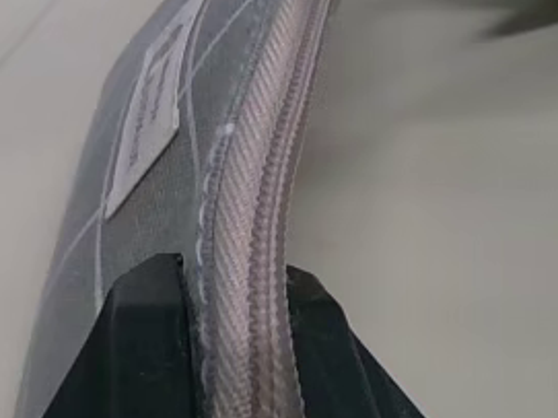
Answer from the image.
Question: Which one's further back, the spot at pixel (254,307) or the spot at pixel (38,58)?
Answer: It would be the spot at pixel (38,58).

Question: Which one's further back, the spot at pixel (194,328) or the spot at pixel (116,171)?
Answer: It would be the spot at pixel (116,171).

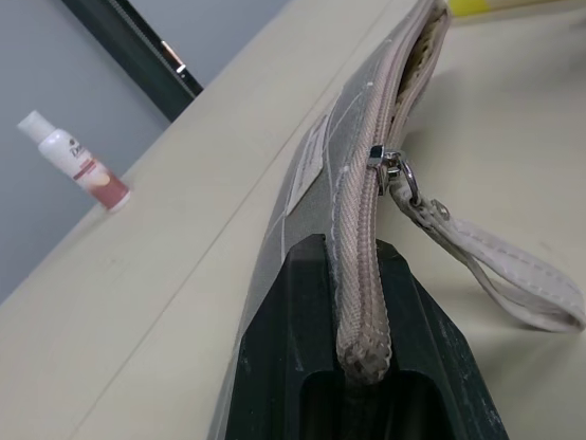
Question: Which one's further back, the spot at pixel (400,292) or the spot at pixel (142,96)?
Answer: It would be the spot at pixel (142,96).

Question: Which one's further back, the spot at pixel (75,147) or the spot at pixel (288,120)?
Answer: It would be the spot at pixel (75,147).

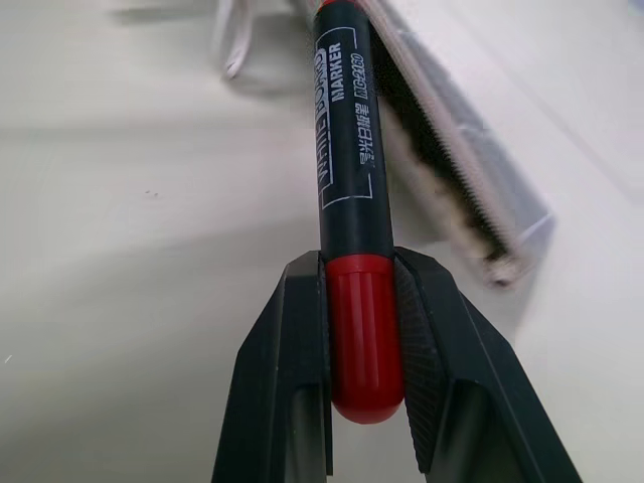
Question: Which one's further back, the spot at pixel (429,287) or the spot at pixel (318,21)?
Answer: It would be the spot at pixel (318,21).

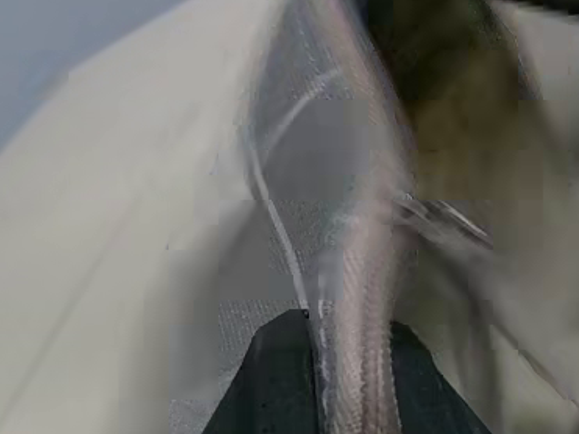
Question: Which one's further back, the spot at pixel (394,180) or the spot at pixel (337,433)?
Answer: It would be the spot at pixel (394,180).

